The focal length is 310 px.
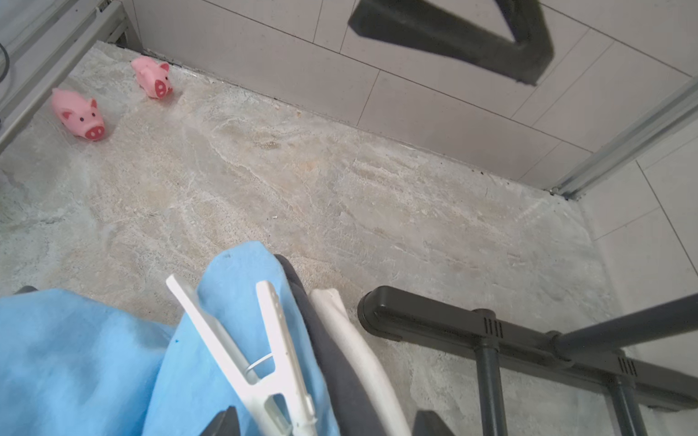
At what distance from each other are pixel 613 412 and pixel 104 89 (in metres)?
0.654

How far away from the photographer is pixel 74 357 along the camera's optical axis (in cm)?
10.9

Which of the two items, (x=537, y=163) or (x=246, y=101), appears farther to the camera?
(x=537, y=163)

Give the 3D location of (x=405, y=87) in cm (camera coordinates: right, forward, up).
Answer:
(7.9, 47.0, 17.2)

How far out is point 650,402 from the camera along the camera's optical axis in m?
0.343

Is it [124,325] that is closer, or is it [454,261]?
[124,325]

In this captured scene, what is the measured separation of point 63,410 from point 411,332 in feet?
0.812

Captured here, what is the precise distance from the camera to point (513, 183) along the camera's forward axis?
0.508 meters

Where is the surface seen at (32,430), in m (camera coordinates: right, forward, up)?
(-0.109, 0.090, -0.068)

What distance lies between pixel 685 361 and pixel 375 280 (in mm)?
346

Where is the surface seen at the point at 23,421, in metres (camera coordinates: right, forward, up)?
(-0.112, 0.090, -0.065)

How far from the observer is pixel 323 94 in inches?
19.21

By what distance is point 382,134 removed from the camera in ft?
1.723

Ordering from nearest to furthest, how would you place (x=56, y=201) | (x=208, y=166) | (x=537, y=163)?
(x=56, y=201) → (x=208, y=166) → (x=537, y=163)

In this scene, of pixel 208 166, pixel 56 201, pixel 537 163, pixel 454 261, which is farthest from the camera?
pixel 537 163

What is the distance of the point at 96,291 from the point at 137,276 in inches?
1.18

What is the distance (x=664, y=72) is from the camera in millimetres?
432

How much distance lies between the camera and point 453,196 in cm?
44.5

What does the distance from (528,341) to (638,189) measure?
1.026 ft

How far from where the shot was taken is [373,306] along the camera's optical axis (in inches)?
10.80

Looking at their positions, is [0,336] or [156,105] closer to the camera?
[0,336]

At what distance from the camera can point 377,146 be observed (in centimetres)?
44.6

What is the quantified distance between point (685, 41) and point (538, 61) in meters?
0.436
